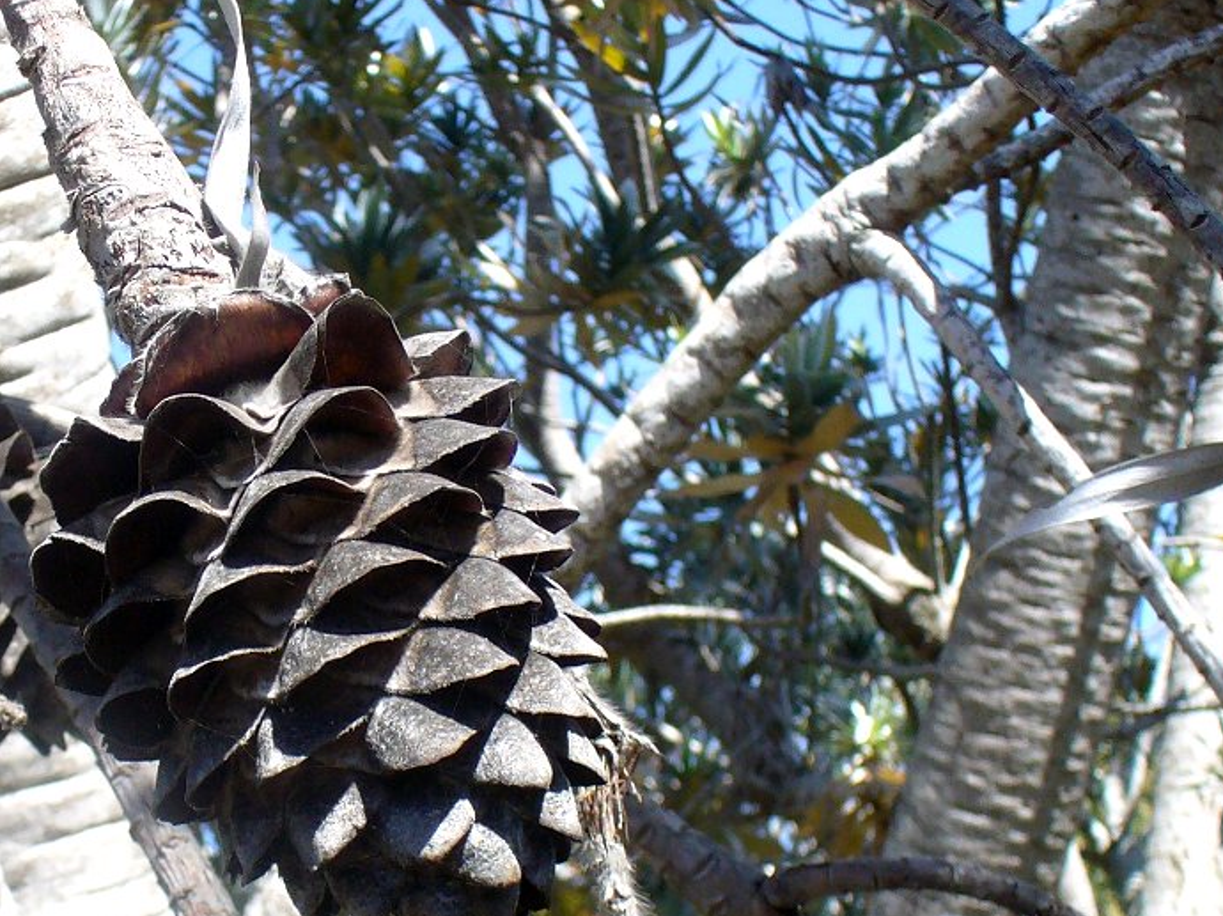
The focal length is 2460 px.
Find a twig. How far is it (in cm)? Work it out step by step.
Location: (688, 617)
Edges: (596, 617), (796, 617)
Span in the image = 796 - 596 = 200 px
True span: about 5.1 cm
Distance from the camera = focal length * true span / span in the image = 2460 * 5.1 / 200 = 62.7 cm
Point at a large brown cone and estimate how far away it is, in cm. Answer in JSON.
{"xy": [332, 617], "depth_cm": 32.2}
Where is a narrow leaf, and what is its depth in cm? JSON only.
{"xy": [231, 126], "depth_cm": 35.4}
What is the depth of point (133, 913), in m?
0.547
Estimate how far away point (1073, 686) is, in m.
0.613
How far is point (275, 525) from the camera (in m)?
0.329
